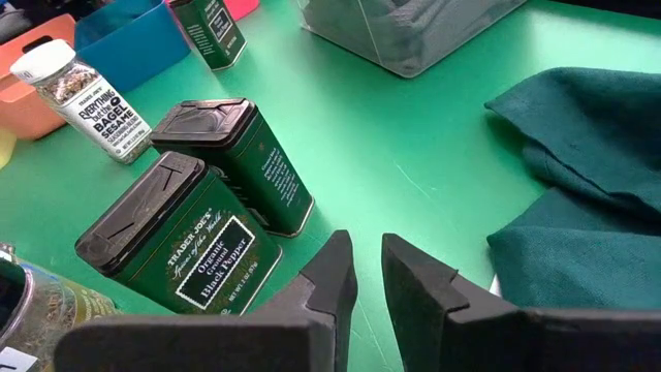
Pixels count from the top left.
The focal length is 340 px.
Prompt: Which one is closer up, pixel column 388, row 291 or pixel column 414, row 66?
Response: Pixel column 388, row 291.

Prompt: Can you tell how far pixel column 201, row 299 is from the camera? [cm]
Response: Roughly 15.5 cm.

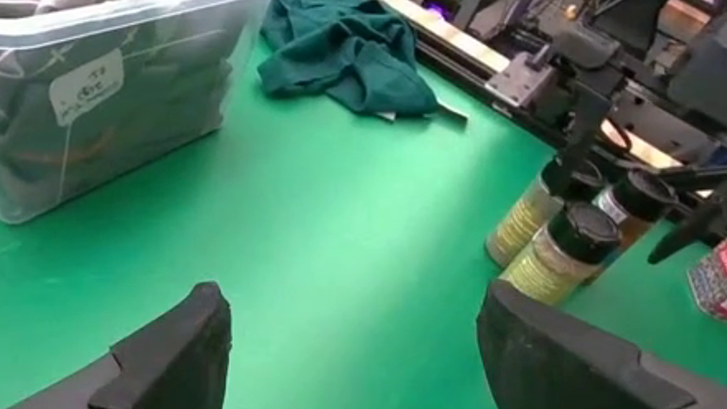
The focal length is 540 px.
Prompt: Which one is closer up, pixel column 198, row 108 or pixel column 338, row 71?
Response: Pixel column 198, row 108.

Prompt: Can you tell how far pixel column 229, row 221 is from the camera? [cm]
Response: Roughly 39.9 cm.

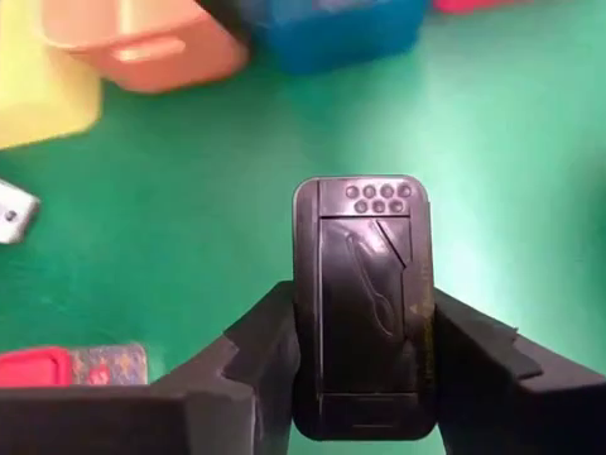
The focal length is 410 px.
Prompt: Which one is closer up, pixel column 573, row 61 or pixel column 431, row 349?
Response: Pixel column 431, row 349.

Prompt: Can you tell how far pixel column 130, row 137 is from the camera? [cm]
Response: Roughly 34.2 cm.

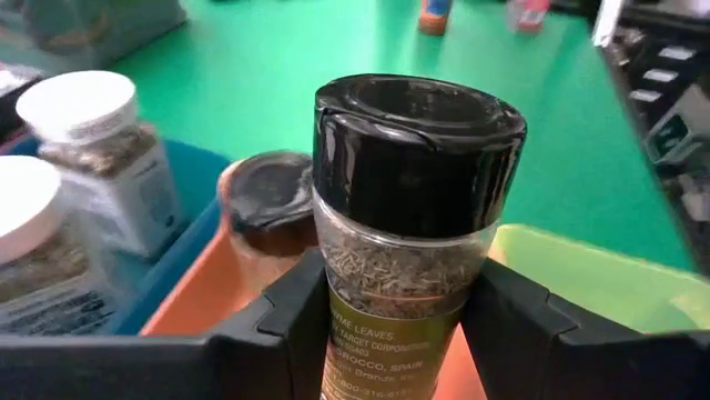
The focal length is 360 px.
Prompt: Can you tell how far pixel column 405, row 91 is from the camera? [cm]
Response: Roughly 8.1 cm.

